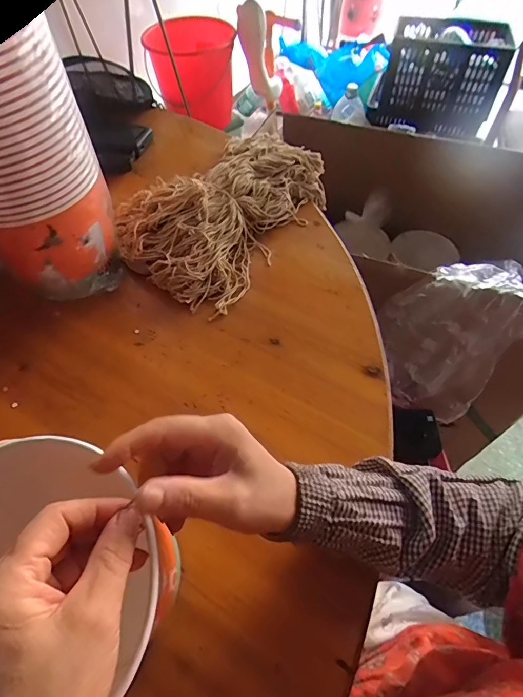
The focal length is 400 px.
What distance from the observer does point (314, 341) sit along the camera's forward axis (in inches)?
19.36

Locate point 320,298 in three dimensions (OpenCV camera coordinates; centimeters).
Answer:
(7.7, -6.5, 52.6)

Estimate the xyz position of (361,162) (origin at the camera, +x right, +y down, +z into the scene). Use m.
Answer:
(0.265, -0.494, 1.067)

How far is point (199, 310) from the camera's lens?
511 millimetres

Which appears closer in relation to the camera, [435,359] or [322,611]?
[322,611]

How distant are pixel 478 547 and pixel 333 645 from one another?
0.452 ft

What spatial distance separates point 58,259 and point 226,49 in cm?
122.6

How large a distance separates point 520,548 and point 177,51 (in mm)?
1704

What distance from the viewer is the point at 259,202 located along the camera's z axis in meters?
0.572

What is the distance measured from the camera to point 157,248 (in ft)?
1.718

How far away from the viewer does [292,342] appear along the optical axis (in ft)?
1.607

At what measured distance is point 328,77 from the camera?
7.118 ft

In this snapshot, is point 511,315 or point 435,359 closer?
point 511,315

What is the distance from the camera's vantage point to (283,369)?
1.535 ft

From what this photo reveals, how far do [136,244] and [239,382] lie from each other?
0.759 ft

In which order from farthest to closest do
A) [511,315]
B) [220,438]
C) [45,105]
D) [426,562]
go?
[511,315] → [45,105] → [426,562] → [220,438]

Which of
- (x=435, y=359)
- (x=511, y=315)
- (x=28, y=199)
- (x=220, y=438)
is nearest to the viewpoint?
(x=220, y=438)

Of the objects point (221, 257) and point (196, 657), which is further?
point (221, 257)

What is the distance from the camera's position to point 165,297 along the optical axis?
524 millimetres

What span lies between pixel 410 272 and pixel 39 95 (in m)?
0.543

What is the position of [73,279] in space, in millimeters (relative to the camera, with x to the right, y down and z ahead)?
(-232, -85, 496)

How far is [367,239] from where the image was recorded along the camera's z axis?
3.328ft

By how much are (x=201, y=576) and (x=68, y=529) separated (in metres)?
0.183
